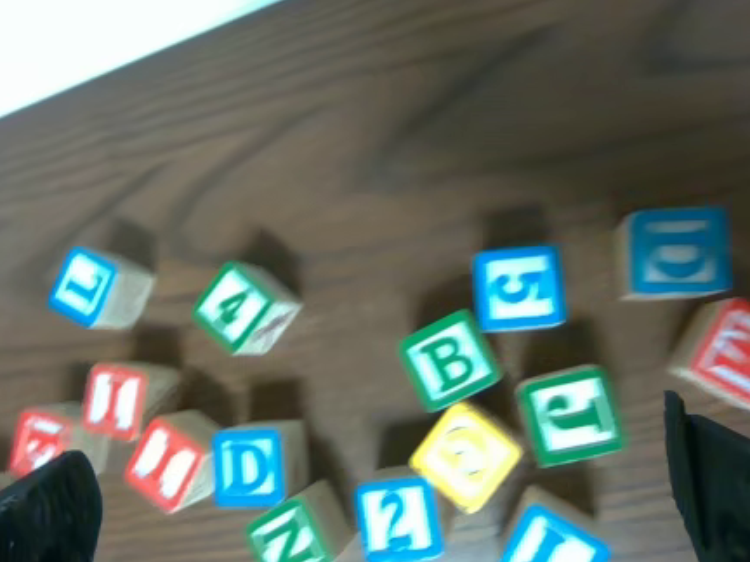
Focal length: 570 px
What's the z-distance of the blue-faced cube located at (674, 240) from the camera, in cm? 20 cm
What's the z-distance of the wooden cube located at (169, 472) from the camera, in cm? 24 cm
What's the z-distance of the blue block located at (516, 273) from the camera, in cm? 21 cm
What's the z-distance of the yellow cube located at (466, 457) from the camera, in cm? 21 cm
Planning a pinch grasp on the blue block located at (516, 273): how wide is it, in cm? 3 cm
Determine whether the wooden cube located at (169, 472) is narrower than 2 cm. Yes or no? no
